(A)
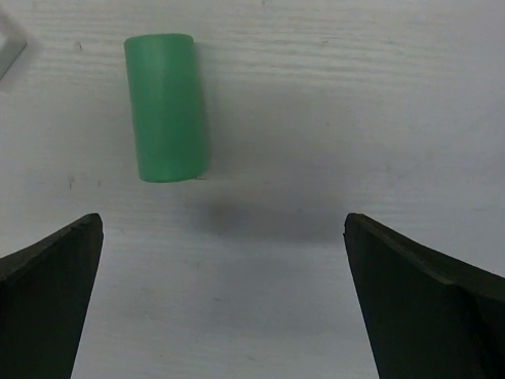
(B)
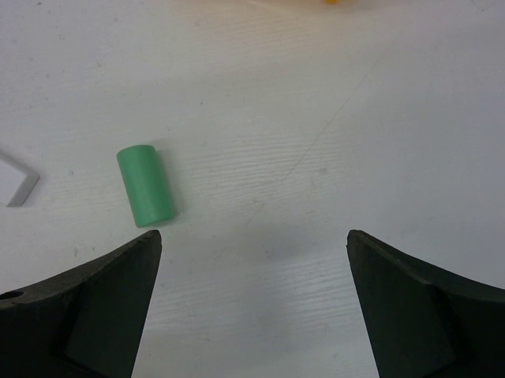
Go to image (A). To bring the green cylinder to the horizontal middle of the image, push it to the right.
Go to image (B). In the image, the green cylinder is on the left.
